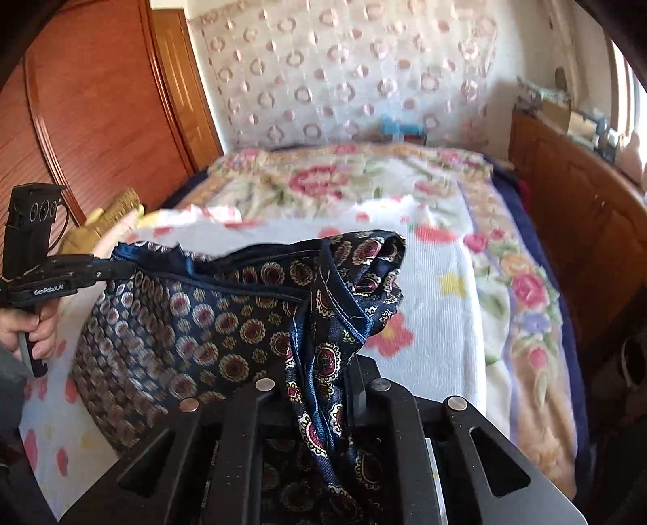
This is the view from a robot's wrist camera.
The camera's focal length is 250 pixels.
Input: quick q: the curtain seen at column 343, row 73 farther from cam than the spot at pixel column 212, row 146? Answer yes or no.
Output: no
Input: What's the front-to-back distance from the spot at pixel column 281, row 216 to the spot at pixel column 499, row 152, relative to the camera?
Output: The camera's distance to the spot at pixel column 499, row 152 is greater than its distance to the spot at pixel column 281, row 216 by 0.47m.
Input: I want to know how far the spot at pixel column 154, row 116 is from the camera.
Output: The z-distance from the camera to the spot at pixel column 154, row 116 is 0.84m.
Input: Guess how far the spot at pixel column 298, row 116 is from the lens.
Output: The spot at pixel column 298, row 116 is at a depth of 1.68m.
